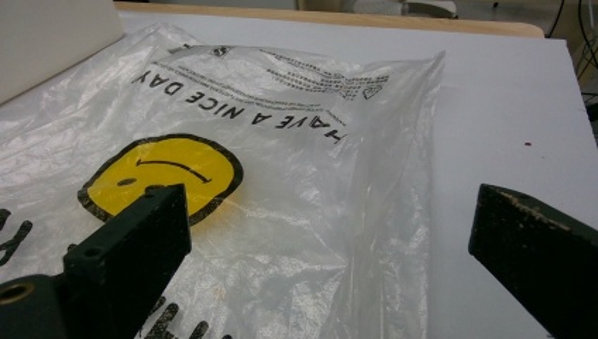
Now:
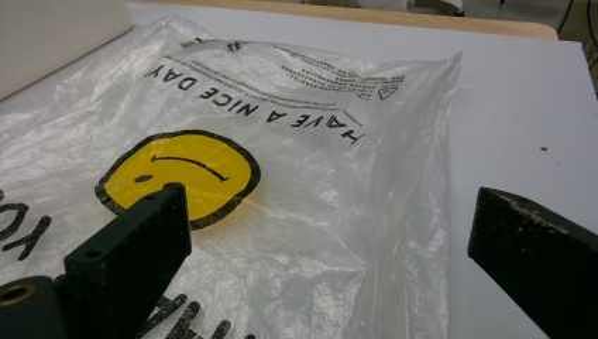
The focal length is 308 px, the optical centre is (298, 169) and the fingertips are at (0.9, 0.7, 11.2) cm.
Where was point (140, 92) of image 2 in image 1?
[127, 98]
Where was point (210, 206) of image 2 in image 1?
[192, 208]
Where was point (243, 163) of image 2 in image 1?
[226, 164]
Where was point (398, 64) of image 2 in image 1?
[383, 64]
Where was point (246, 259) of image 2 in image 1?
[226, 259]
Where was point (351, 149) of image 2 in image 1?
[334, 148]
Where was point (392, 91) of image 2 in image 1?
[376, 90]
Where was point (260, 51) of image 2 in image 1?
[246, 55]
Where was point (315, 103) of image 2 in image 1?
[299, 105]
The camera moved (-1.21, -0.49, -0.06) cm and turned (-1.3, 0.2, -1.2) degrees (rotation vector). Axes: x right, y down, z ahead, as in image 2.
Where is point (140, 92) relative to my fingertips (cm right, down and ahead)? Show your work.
In image 1: (127, 98)
Lens distortion: small
Without the rotation = (127, 98) rotated by (1.3, -0.2, 1.2) degrees = (126, 87)
Disparity in x = 126 - 140 = -14 px
Pixels from centre = 126 - 298 = -172 px
Depth = (focal length × move right - pixels from centre × move ahead) / disparity = (308 × (-1.21) - (-172) × (-0.06)) / (-14) = (-372.68 - 10.32) / (-14) = -383 / (-14) = 27.4 cm
Right of the camera ≈ -14.2 cm
Down from the camera ≈ -6.9 cm
From the fingertips = (right, down, depth) - fingertips = (-14.2, -6.9, 27.4) - (0.9, 0.7, 11.2) = (-15.1, -7.6, 16.2) cm
Between the fingers? no
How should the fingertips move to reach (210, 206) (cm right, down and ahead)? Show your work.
In image 1: (192, 208)
Lens distortion: small
Without the rotation = (192, 208) rotated by (1.3, -0.2, 1.2) degrees = (190, 199)
Disparity in x = 190 - 210 = -20 px
Pixels from centre = 190 - 298 = -108 px
Depth = (focal length × move right - pixels from centre × move ahead) / disparity = (308 × (-1.21) - (-108) × (-0.06)) / (-20) = (-372.68 - 6.48) / (-20) = -379.16 / (-20) = 19.0 cm
Right of the camera = (x - centre x) × depth / focal length = (210 - 298) × 19.0 / 308 = -5.4 cm
Down from the camera = (y - centre y) × depth / focal length = (206 - 169) × 19.0 / 308 = 2.3 cm
From the fingertips = (right, down, depth) - fingertips = (-5.4, 2.3, 19.0) - (0.9, 0.7, 11.2) = (-6.3, 1.6, 7.8) cm
Between the fingers? no
